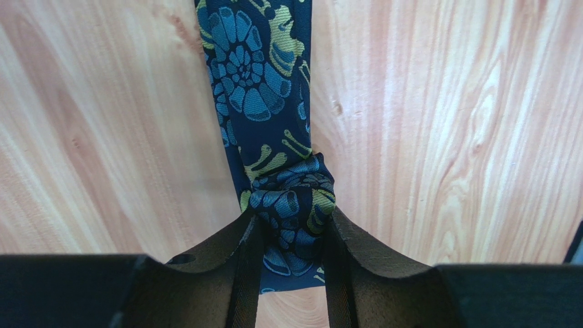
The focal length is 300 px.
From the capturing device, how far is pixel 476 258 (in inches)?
7.36

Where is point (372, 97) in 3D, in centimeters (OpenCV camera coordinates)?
(3.5, -3.2, 13.4)

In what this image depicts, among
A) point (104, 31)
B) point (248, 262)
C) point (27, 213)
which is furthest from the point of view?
point (27, 213)

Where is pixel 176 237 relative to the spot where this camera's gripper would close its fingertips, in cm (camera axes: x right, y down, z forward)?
(-6.5, 2.0, 1.4)

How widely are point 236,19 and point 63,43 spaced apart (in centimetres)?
7.1

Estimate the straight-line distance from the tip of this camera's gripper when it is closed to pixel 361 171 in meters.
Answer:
0.039

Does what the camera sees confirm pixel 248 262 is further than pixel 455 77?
No

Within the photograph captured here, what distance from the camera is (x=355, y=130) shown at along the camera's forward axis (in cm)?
14.1

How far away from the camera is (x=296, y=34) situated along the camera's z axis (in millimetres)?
114

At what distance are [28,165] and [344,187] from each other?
154mm

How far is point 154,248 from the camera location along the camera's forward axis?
0.544 feet

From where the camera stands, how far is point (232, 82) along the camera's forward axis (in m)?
0.119

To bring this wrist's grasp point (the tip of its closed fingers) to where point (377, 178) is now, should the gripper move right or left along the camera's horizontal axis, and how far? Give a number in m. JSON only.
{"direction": "right", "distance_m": 0.044}

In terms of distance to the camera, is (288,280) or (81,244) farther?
(81,244)

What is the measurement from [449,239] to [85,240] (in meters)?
0.209

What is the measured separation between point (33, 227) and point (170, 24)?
0.131m

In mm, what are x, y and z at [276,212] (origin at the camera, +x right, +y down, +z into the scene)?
(-8, 19, 120)

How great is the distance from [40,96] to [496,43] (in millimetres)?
197

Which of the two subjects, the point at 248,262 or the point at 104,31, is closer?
the point at 248,262

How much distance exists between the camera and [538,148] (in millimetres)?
153

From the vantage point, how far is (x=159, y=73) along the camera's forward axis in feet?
0.406

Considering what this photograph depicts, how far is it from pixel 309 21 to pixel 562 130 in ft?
0.459

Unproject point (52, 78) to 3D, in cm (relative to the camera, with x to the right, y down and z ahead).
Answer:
(-10.1, -3.7, 12.2)

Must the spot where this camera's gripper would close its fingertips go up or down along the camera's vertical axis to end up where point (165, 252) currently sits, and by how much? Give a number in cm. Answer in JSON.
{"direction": "down", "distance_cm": 3.0}

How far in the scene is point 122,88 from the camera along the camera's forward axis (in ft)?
0.411

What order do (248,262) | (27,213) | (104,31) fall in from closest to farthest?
(248,262) < (104,31) < (27,213)

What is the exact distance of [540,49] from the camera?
12.9 centimetres
